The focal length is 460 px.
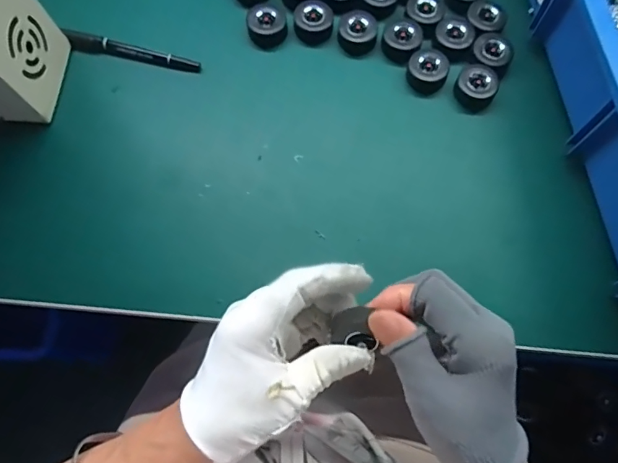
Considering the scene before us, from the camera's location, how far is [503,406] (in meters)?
0.257

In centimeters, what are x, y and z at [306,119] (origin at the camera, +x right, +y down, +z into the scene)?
(-0.2, -10.4, 42.3)

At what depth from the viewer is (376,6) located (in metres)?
0.439

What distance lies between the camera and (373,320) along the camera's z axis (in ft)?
0.868

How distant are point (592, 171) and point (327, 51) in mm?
264

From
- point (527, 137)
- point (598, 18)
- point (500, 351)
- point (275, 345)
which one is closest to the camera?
point (500, 351)

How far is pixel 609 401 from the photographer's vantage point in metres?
0.538

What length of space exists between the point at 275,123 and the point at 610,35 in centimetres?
27.5

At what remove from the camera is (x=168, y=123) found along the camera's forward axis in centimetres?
43.8

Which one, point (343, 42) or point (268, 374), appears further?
point (343, 42)

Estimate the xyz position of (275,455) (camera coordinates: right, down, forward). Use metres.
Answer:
(-0.024, 0.167, 0.342)

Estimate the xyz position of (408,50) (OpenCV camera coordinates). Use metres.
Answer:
(0.094, -0.171, 0.428)

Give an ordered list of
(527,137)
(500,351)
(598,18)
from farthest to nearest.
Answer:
(527,137) > (598,18) > (500,351)

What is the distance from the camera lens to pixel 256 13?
43.2 centimetres

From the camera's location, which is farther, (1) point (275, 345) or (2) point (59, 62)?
(2) point (59, 62)

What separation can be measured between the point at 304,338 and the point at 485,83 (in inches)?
10.95

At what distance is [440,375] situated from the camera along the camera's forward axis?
26.2 centimetres

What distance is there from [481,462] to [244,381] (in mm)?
144

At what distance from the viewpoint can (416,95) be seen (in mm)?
425

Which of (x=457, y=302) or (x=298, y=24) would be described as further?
(x=298, y=24)

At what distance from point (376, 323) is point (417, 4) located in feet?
1.072

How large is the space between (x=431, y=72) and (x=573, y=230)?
0.188 metres

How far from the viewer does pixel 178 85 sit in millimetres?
434
